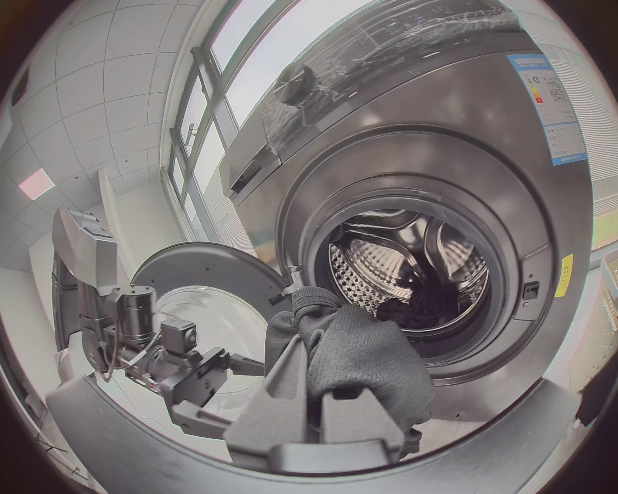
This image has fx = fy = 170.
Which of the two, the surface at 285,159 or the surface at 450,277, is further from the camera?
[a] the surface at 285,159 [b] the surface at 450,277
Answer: [b]
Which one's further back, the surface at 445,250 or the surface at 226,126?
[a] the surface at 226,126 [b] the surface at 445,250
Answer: [a]
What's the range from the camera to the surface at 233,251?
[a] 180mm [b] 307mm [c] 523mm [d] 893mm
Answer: [b]
